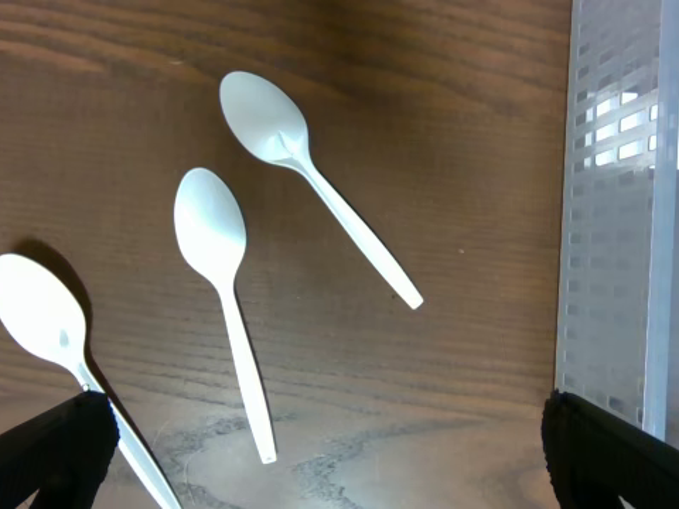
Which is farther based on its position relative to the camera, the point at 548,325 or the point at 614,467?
the point at 548,325

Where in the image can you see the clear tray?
(659, 212)

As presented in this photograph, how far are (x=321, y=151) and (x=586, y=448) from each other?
8.21 inches

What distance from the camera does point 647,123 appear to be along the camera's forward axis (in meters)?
0.23

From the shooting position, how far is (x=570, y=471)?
86mm

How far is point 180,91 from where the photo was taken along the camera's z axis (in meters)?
0.25

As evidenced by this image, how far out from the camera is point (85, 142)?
9.62 inches

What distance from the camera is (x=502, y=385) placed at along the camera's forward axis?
27.4 cm

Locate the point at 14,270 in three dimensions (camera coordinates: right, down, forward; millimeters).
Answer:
(-169, 8, 231)

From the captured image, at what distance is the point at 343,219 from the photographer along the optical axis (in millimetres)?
261

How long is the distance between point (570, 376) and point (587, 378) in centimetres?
1.5

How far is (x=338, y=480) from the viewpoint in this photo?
262mm

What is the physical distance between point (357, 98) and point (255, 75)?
0.06 metres

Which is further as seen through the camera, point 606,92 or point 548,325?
point 548,325

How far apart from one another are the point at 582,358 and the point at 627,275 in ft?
0.18

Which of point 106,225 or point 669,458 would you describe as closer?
point 669,458

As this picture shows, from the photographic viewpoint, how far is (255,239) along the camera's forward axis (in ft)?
0.84

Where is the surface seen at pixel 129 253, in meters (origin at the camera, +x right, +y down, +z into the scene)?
(-0.115, 0.000, 0.247)
